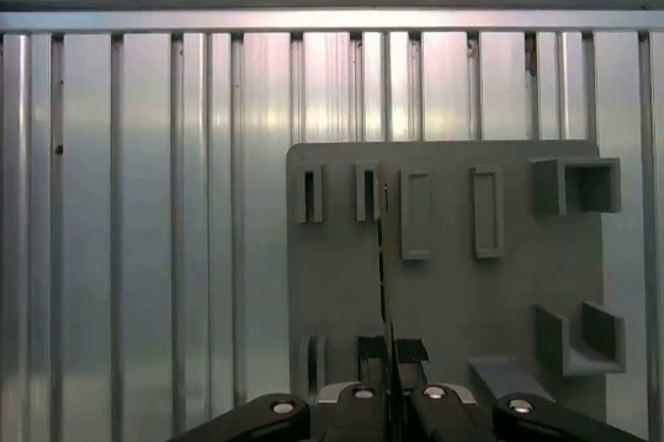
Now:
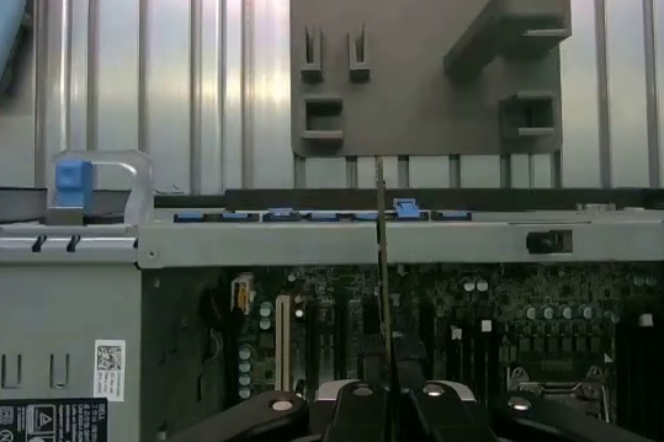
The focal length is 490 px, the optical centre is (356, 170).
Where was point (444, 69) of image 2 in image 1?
[466, 378]
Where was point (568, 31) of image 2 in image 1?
[618, 372]
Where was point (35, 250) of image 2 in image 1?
out of view
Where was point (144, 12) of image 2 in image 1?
[116, 301]
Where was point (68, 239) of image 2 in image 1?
out of view
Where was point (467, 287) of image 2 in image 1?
out of view
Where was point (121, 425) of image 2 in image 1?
out of view
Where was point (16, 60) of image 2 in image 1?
out of view
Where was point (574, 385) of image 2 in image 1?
out of view
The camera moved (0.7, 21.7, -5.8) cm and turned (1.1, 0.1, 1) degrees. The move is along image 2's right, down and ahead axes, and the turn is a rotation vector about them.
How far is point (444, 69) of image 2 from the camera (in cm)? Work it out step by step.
Match in image 1: (466, 378)
Lens distortion: small
Corrected for the turn = (466, 378) rotated by (-1.1, -0.1, -1) degrees = (470, 387)
Parallax in y = 387 - 69 = 318 px
Pixels from centre = 387 - 170 = 217 px
Depth = (focal length * move down - pixels from centre * move ahead) / parallax = (490 * 21.7 - 217 * (-5.8)) / 318 = (10633 - (-1258.6)) / 318 = 11891.6 / 318 = 37.4 cm
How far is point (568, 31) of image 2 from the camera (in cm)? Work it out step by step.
Match in image 1: (618, 372)
Lens distortion: small
Corrected for the turn = (618, 372) rotated by (-1.1, -0.1, -1) degrees = (623, 378)
Parallax in y = 378 - 31 = 347 px
Pixels from centre = 378 - 170 = 208 px
Depth = (focal length * move down - pixels from centre * move ahead) / parallax = (490 * 21.7 - 208 * (-5.8)) / 347 = (10633 - (-1206.4)) / 347 = 11839.4 / 347 = 34.1 cm
